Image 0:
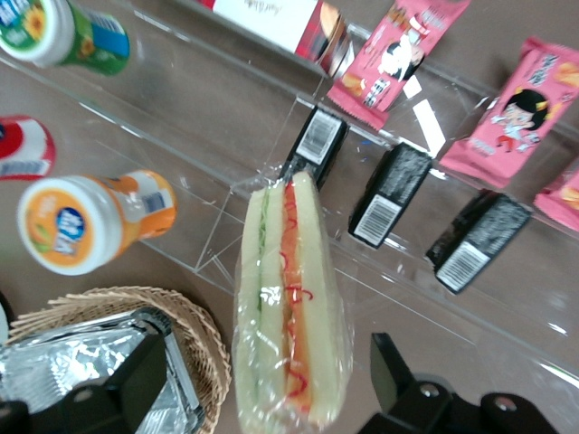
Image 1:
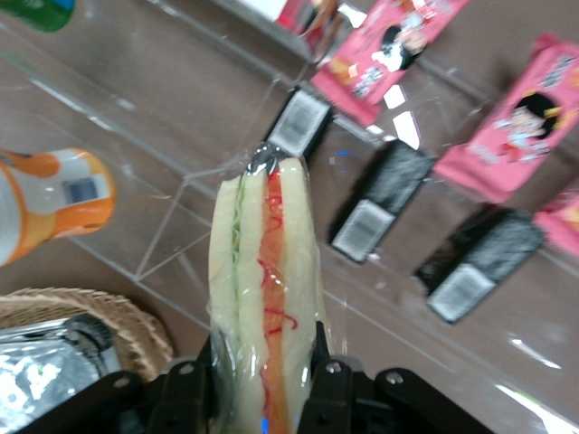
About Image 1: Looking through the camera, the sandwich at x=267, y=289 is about 5 inches away.
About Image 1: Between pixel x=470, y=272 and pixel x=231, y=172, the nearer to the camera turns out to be pixel x=470, y=272.
